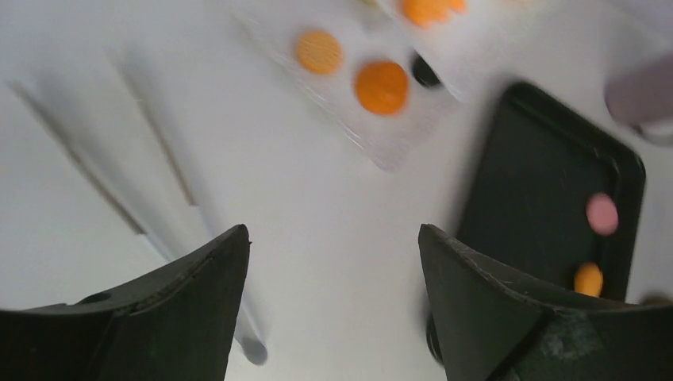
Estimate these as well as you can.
Lateral offset, tool tip to the orange pastry @ 382,81?
a: right by 48 millimetres
b: left by 48 millimetres
-> a: right by 48 millimetres
What's the spacing between the jaw tips and the pink cookie @ 601,209?
a: 287 millimetres
b: 183 millimetres
c: 449 millimetres
-> c: 449 millimetres
Is the gripper currently to the right of the orange cookie @ 318,51, so that it must move left?
a: Yes
b: No
-> a: Yes
How far forward until the jaws are level with the orange cookie @ 318,51?
a: 117 millimetres
b: 252 millimetres
-> b: 252 millimetres
